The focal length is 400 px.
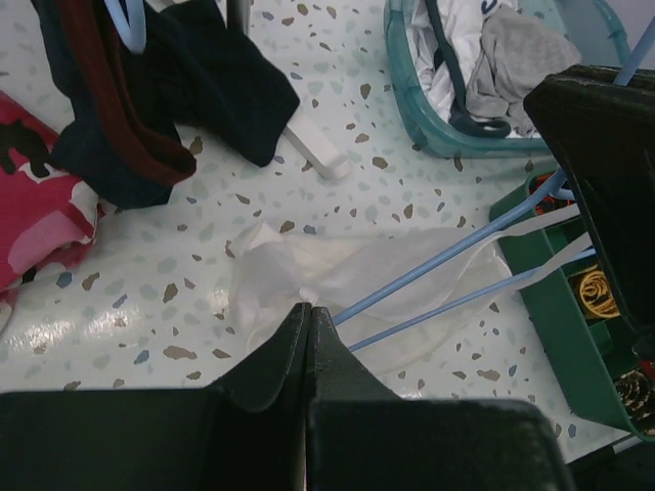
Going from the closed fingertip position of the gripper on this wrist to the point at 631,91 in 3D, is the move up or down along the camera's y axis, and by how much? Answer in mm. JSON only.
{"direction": "up", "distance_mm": 66}

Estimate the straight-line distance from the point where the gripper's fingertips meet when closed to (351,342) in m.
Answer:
0.29

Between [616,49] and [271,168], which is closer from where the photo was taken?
[271,168]

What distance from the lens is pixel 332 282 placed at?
415 mm

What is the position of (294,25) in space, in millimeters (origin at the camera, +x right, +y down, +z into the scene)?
(-52, -292, 516)

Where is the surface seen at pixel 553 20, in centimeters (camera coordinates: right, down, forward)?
(36.4, -37.9, 65.5)

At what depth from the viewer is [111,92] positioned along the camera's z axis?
201 millimetres

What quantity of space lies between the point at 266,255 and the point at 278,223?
0.174 feet

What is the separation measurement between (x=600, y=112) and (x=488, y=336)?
1.359ft

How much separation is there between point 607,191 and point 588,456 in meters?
0.50

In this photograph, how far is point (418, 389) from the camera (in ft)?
1.45

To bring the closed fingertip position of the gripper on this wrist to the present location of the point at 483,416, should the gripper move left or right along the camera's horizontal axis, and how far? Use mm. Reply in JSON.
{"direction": "right", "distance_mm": 20}

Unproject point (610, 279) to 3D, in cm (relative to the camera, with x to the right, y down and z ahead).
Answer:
(8.6, 1.0, 12.2)

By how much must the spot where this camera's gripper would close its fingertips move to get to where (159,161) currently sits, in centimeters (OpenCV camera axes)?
(-11.7, -8.7, 13.6)

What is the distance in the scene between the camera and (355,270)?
0.42m

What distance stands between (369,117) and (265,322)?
0.29 m

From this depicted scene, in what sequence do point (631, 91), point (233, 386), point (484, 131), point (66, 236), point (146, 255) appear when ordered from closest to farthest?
1. point (233, 386)
2. point (631, 91)
3. point (66, 236)
4. point (146, 255)
5. point (484, 131)

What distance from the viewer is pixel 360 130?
0.50m

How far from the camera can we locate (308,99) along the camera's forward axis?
1.620 ft

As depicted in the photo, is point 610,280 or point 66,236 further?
point 66,236

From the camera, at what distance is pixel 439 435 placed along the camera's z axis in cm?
3.2

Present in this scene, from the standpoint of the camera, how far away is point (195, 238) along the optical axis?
1.369 feet

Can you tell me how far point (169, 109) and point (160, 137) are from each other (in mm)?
125

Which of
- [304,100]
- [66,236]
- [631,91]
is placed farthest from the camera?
[304,100]

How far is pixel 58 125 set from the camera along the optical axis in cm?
40.5

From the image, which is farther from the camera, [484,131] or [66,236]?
[484,131]

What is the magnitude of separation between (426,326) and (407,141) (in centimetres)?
23.8
